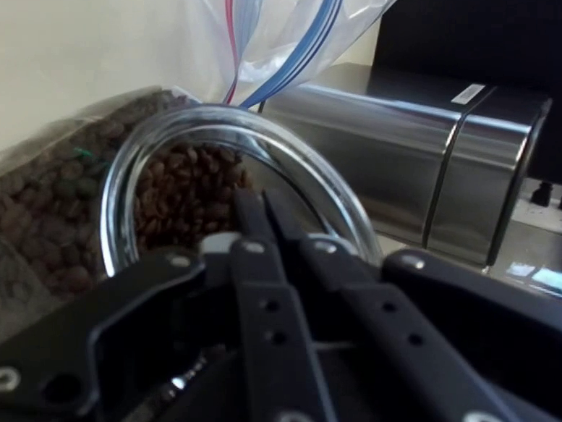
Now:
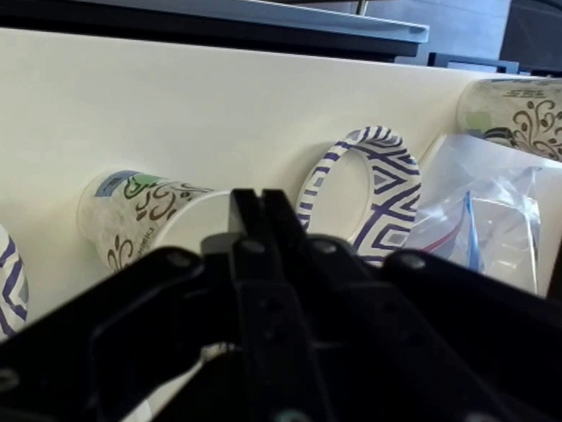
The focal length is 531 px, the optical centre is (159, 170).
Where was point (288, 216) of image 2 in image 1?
on the gripper
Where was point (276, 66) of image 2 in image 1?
out of view
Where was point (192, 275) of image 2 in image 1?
on the gripper
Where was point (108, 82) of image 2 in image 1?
out of view
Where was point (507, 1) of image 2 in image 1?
out of view
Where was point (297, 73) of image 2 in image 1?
out of view
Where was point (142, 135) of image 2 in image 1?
out of view
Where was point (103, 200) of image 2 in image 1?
out of view
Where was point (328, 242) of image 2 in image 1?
on the gripper
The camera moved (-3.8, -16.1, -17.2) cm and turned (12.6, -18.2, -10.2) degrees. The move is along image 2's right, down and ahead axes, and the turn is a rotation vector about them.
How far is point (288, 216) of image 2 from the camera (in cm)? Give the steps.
Same point in image 1: it moves with the camera, so can't triangulate
Estimated depth ≈ 14.8 cm
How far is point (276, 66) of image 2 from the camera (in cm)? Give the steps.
Same point in image 1: out of view, so can't triangulate
Estimated depth ≈ 41.3 cm
